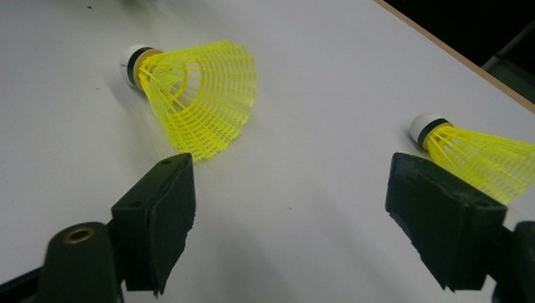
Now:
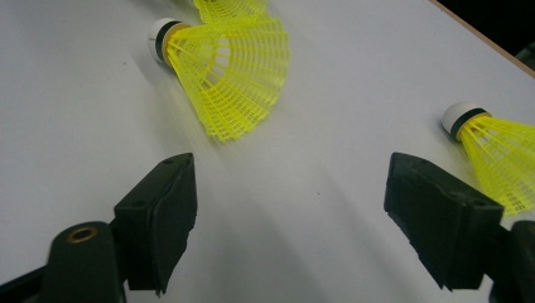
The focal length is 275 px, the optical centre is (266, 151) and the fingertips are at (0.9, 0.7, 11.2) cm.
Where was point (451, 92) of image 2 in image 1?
[418, 103]
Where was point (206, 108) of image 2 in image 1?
[178, 130]
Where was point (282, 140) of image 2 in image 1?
[254, 158]
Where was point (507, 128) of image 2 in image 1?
[466, 136]
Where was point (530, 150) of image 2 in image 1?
[486, 157]
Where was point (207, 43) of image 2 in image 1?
[178, 68]
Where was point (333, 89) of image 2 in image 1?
[304, 105]
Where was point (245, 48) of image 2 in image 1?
[215, 71]
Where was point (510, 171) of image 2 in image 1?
[471, 176]
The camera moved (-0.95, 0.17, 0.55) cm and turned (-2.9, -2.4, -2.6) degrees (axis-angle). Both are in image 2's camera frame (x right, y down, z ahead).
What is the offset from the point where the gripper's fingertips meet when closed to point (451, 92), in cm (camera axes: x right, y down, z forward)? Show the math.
Match in image 1: (418, 103)
Lens distortion: small
Without the rotation = (418, 103) rotated by (2.9, 2.4, 2.6) degrees = (437, 95)
Parallax in x = 437 - 451 = -14 px
Pixels from centre = 437 - 266 = 171 px
Depth = (focal length · move right - pixels from centre · move ahead) / parallax = (275 · (-0.95) - 171 · 0.55) / (-14) = (-261.25 - 94.05) / (-14) = -355.3 / (-14) = 25.4 cm
Right of the camera = (x - centre x) · depth / focal length = (451 - 266) · 25.4 / 275 = 17.1 cm
Down from the camera = (y - centre y) · depth / focal length = (92 - 151) · 25.4 / 275 = -5.4 cm
From the fingertips = (right, down, depth) - fingertips = (17.1, -5.4, 25.4) - (0.9, 0.7, 11.2) = (16.2, -6.1, 14.2) cm
If I closed now, would that point be between the fingertips? no
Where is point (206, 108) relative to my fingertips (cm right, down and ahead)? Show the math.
Match in image 1: (178, 130)
Lens distortion: small
Without the rotation = (178, 130) rotated by (2.9, 2.4, 2.6) degrees = (191, 113)
Parallax in x = 191 - 206 = -15 px
Pixels from centre = 191 - 266 = -75 px
Depth = (focal length · move right - pixels from centre · move ahead) / parallax = (275 · (-0.95) - (-75) · 0.55) / (-15) = (-261.25 - (-41.25)) / (-15) = -220 / (-15) = 14.7 cm
Right of the camera = (x - centre x) · depth / focal length = (206 - 266) · 14.7 / 275 = -3.2 cm
Down from the camera = (y - centre y) · depth / focal length = (108 - 151) · 14.7 / 275 = -2.3 cm
From the fingertips = (right, down, depth) - fingertips = (-3.2, -2.3, 14.7) - (0.9, 0.7, 11.2) = (-4.1, -3.0, 3.5) cm
If I closed now, would that point be between the fingertips? no
